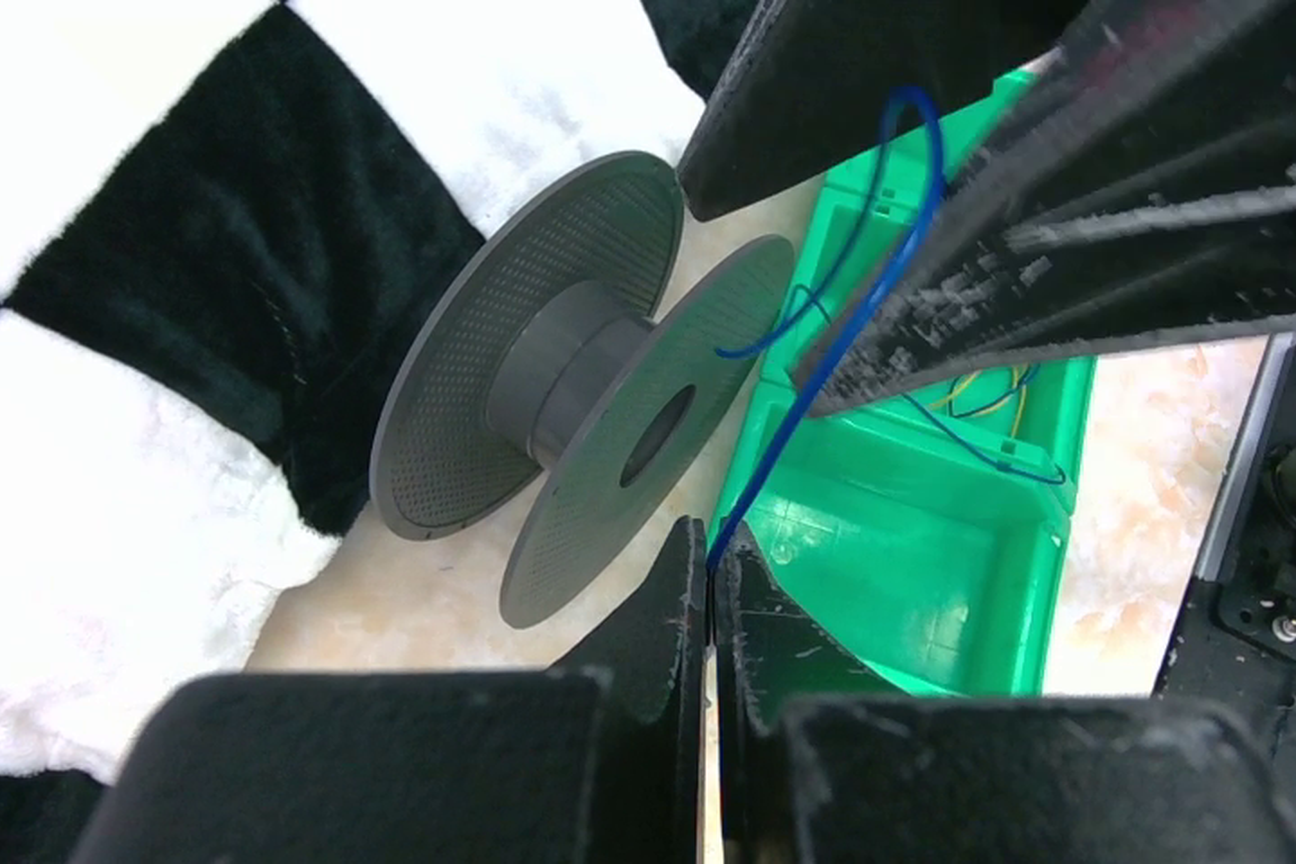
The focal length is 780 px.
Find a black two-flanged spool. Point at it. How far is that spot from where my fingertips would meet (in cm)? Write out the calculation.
Where the fingertips would meet: pixel (714, 533), depth ≈ 14.9 cm
Black two-flanged spool: pixel (576, 387), depth ≈ 31.3 cm
Forward = object depth - fingertip depth = 31.3 - 14.9 = 16.4 cm
Right of the fingertips ≈ -5.5 cm
Down from the fingertips ≈ -3.7 cm
Total distance = √(forward² + right² + down²) = √(16.4² + (-5.5)² + (-3.7)²) = 17.7 cm
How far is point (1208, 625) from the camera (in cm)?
42.4
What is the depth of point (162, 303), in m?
0.28
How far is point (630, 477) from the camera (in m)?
0.35
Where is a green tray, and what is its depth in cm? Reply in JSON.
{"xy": [911, 539], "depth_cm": 43.1}
